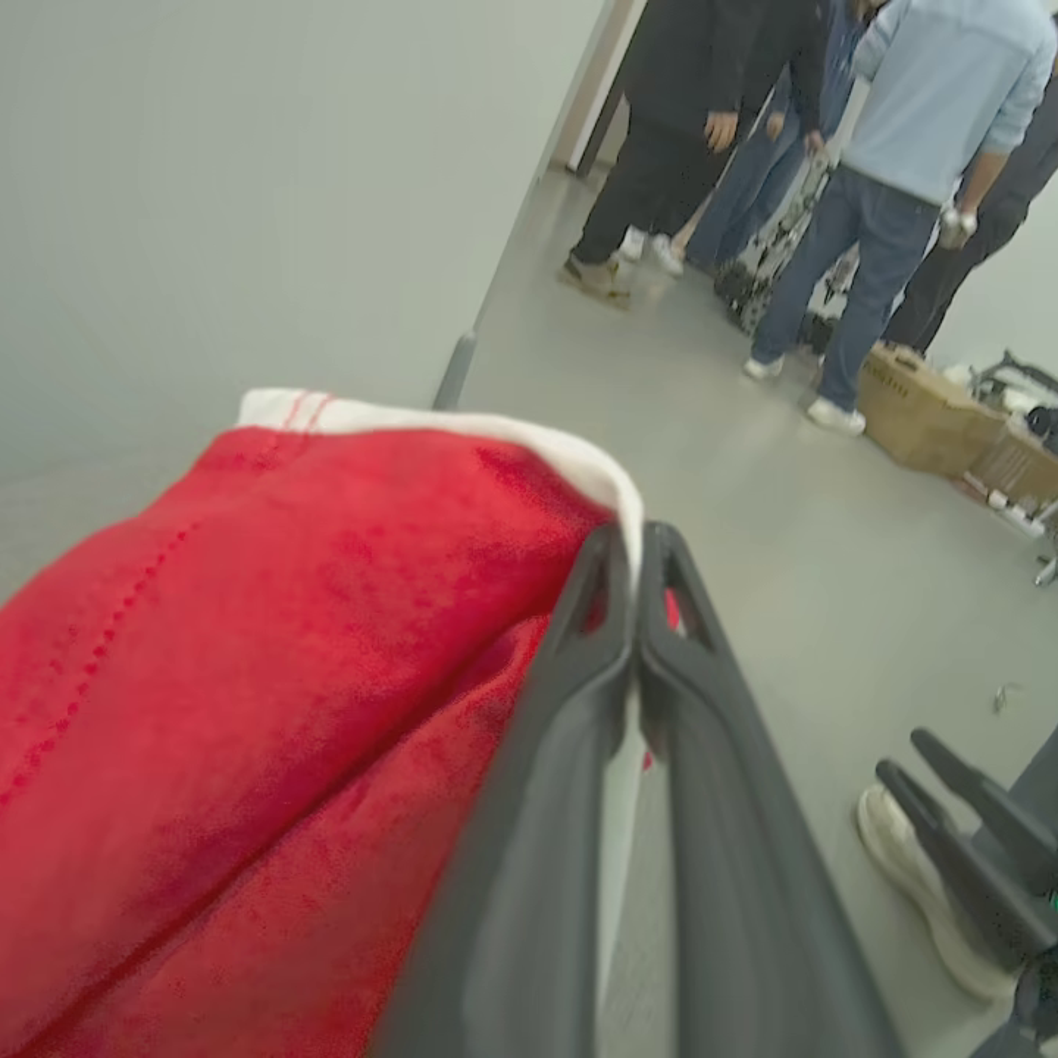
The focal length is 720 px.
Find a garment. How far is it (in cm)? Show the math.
Position in the image: (951, 53)
Opposite edges: (872, 86), (1035, 107)
Apparent span = sqrt((1035 - 872)**2 + (107 - 86)**2) = 164 px
Actual span ~ 50.0 cm
Distance from the camera = focal length * actual span / apparent span = 720 * 50.0 / 164 = 219.5 cm
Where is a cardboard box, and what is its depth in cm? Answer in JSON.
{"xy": [932, 428], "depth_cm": 265.4}
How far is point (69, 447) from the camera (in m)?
0.708
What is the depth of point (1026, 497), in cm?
292.5
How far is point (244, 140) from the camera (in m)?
0.667
